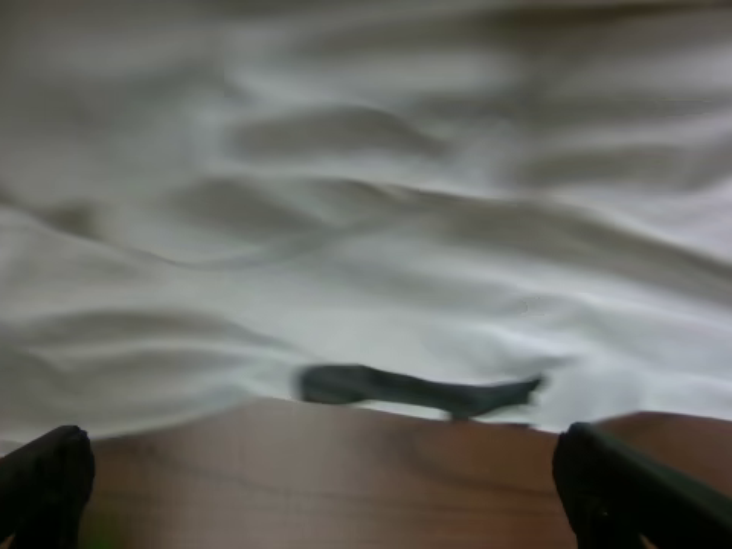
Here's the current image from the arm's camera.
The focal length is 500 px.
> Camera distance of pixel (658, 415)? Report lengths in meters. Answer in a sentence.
Along the camera's viewing axis, pixel (658, 415) is 0.227 meters out.
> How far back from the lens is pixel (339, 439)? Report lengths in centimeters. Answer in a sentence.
In this image, the depth of pixel (339, 439) is roughly 20.1 centimeters.
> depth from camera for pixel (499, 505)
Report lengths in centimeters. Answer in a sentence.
The camera is separated from pixel (499, 505) by 24.5 centimeters.
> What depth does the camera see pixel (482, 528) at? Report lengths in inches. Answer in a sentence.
The camera is separated from pixel (482, 528) by 10.0 inches.
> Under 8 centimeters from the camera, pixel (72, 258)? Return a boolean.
false
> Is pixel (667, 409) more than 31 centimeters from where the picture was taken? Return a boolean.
false
